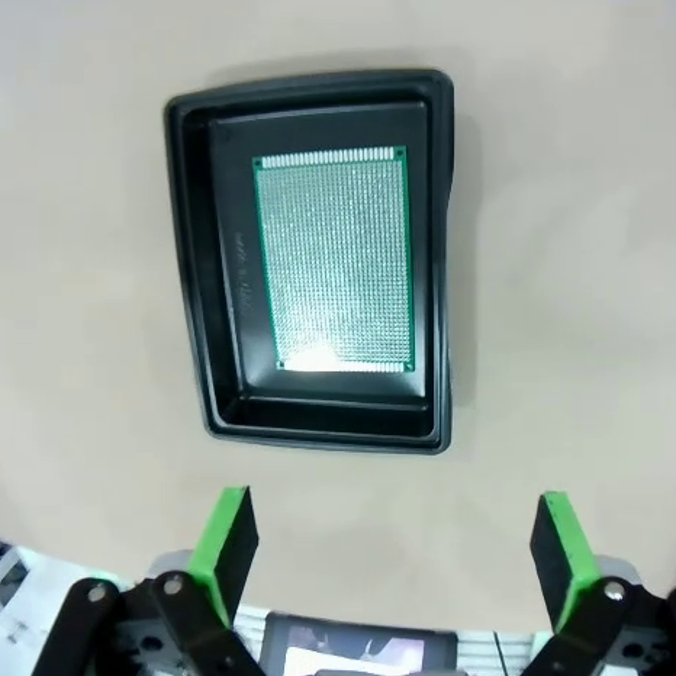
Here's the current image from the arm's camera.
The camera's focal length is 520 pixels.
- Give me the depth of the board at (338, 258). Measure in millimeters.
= 266
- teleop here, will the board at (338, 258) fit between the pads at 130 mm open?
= yes
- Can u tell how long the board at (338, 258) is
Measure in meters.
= 0.120
